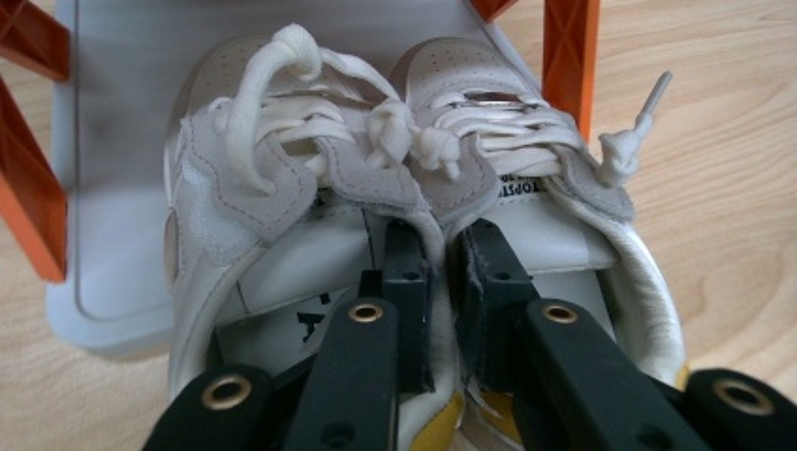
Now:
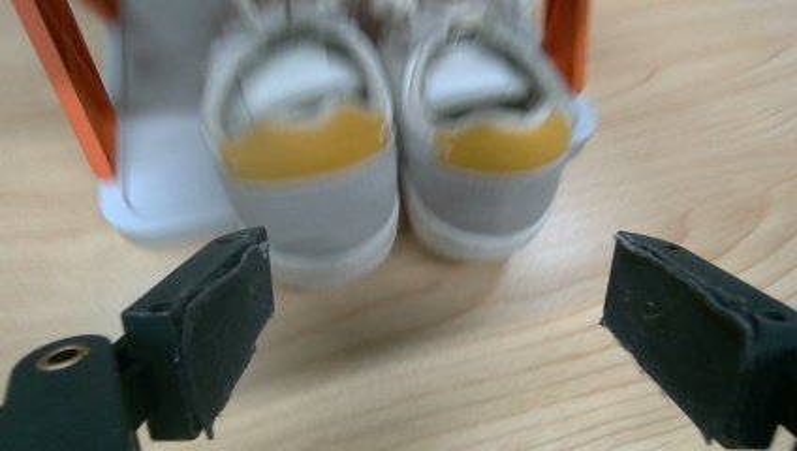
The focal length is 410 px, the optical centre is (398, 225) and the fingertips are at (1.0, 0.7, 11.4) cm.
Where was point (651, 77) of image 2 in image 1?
[655, 122]
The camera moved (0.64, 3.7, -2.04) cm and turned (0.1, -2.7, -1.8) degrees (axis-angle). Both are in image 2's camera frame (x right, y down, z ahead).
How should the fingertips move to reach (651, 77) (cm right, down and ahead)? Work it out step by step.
Same point in image 1: (655, 122)
Lens distortion: small
With the camera's turn undone = (655, 122) rotated by (-0.1, 2.7, 1.8) degrees = (686, 128)
Disparity in y = 128 - 77 = 51 px
Pixels from centre = 128 - 225 = -97 px
Depth = (focal length × move down - pixels from centre × move ahead) / disparity = (410 × 3.7 - (-97) × (-2.04)) / 51 = (1517 - 197.88) / 51 = 1319.12 / 51 = 25.9 cm
Right of the camera ≈ 16.2 cm
Down from the camera ≈ -9.5 cm
From the fingertips = (right, down, depth) - fingertips = (16.2, -9.5, 25.9) - (1.0, 0.7, 11.4) = (15.2, -10.2, 14.5) cm
Is that point where the fingertips would close? no
